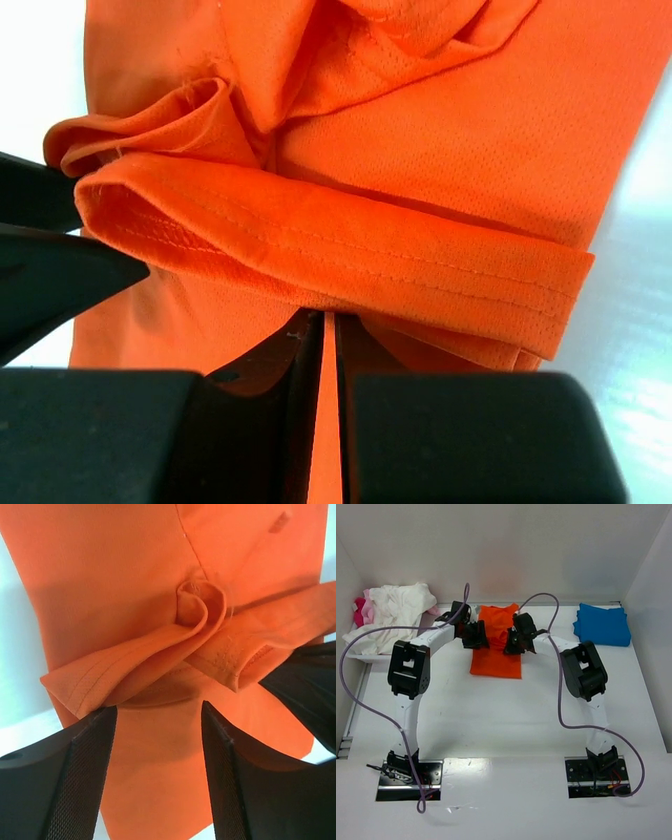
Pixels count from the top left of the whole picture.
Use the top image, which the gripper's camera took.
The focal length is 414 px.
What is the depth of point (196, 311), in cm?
15.9
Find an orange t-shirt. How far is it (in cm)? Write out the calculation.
Location: (347, 247)
Edge pixels: (75, 186), (614, 186)
Size in the image = 614 - 75 = 539 px
True size ~ 14.7 cm
Depth = focal length * true size / size in the image = 414 * 14.7 / 539 = 11.3 cm
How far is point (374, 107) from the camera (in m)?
0.125
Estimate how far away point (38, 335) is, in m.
0.129
